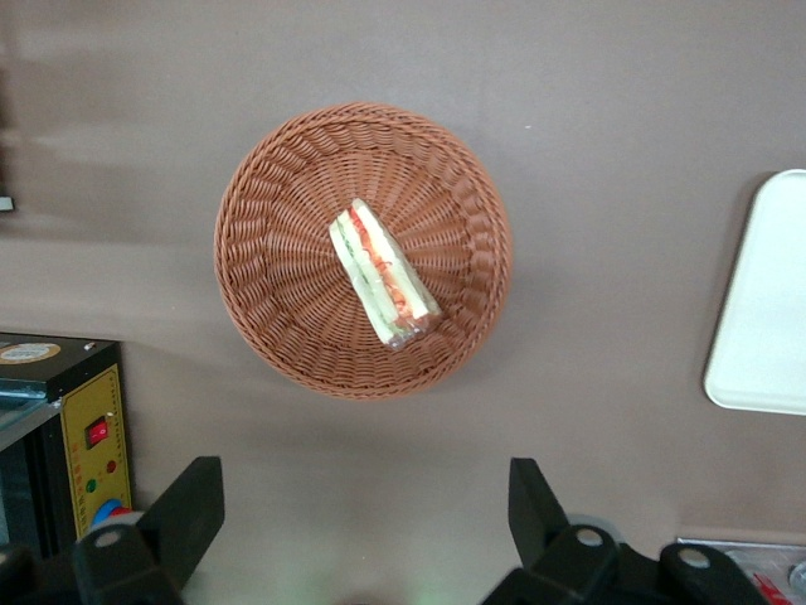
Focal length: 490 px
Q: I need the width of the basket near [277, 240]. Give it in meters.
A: 0.29
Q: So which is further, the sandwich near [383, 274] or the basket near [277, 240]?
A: basket
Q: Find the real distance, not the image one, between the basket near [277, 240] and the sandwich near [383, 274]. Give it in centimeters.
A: 15
